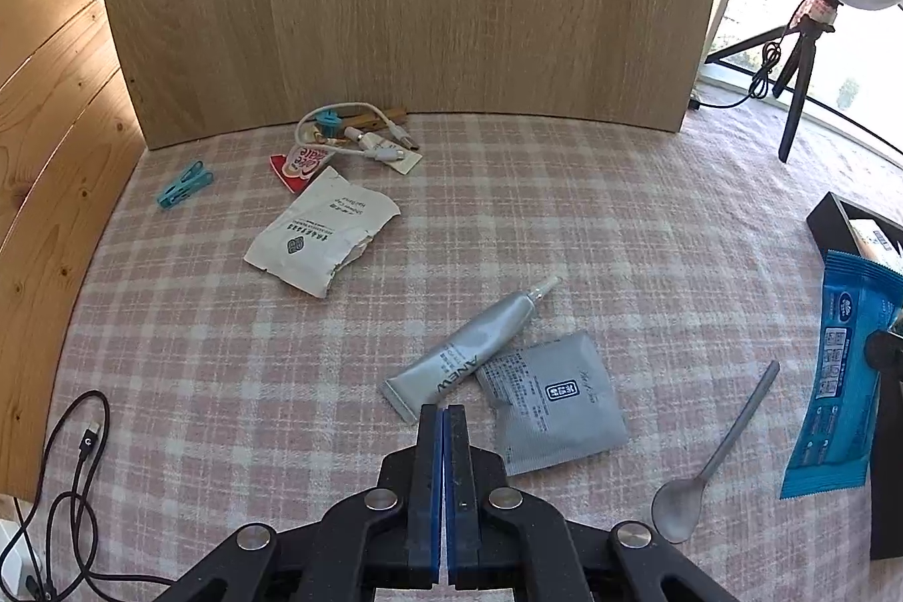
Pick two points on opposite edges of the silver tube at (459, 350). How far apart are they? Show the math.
Actual size ≈ 10.1 cm
Endpoints: (394, 407), (527, 291)
Size in pixels = √((527 − 394)² + (407 − 291)²) = 176 px
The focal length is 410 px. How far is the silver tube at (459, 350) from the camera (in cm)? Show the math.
Distance = focal length × actual size / size in pixels = 410 × 10.1 / 176 = 23.5 cm
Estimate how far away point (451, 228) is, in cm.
27.7
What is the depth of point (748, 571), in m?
0.165
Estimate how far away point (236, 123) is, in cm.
32.8
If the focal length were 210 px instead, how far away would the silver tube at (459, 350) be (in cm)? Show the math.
Distance = focal length × actual size / size in pixels = 210 × 10.1 / 176 = 12.1 cm
